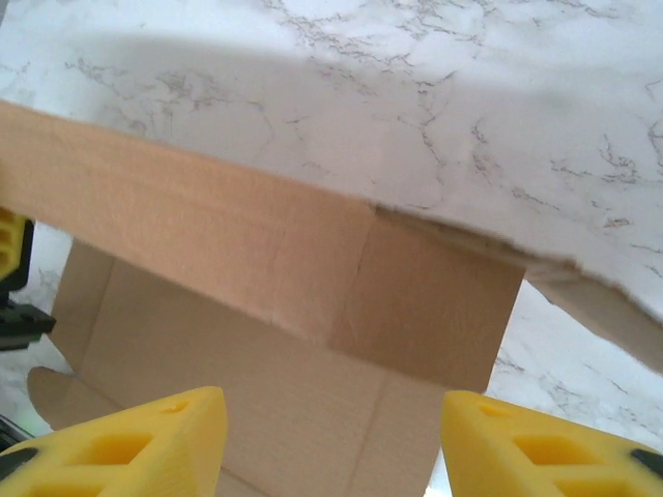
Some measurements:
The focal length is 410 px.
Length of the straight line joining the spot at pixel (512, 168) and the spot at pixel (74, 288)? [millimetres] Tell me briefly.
395mm
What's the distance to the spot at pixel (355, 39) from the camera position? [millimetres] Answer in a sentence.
I'd estimate 324mm.
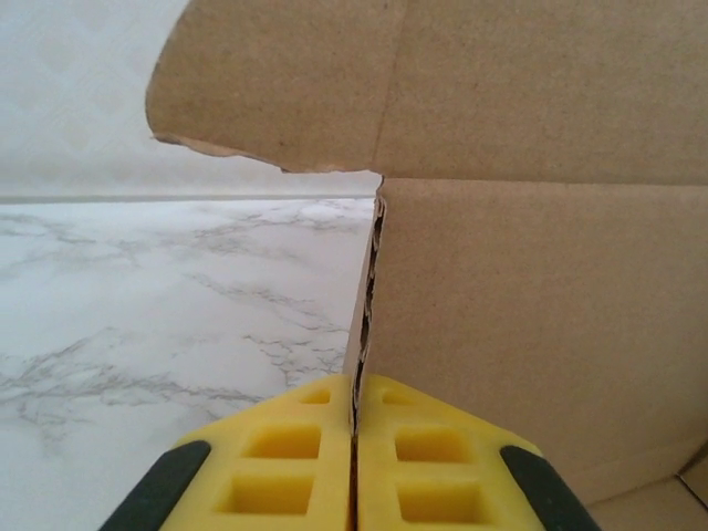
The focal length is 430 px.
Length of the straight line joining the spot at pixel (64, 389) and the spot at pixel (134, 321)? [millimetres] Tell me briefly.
63mm
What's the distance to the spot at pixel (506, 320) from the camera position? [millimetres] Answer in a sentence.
I'd estimate 120mm.
